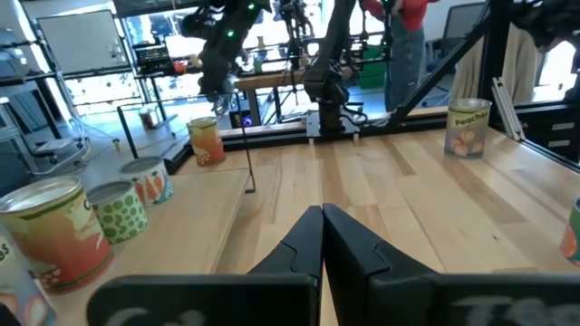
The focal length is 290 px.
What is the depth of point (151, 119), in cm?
354.5
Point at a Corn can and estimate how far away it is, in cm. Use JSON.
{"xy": [49, 220], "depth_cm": 26.2}
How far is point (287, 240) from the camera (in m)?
0.08
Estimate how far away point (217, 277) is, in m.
0.04
